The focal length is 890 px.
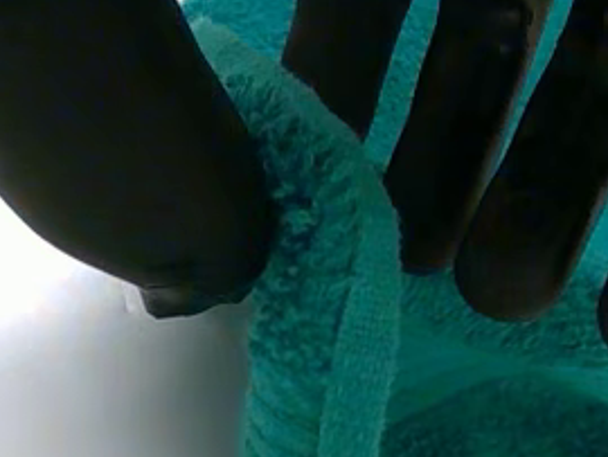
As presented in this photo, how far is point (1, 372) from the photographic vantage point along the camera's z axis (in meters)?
0.160

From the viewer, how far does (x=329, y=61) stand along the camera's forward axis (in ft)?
0.478

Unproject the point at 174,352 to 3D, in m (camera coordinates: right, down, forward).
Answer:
(-0.025, 0.025, 0.176)

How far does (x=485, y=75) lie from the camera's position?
0.134m

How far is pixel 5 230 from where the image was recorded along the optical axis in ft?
0.588

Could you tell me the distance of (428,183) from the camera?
137 mm

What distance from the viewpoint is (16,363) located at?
0.162 metres

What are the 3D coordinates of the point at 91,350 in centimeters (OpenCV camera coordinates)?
(-4.0, 2.3, 17.0)

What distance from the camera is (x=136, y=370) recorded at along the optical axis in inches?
6.73

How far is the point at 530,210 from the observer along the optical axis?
12.1 cm

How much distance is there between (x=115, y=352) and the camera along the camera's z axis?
0.172 meters

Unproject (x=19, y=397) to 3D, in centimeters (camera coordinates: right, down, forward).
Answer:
(-5.0, 3.0, 15.8)
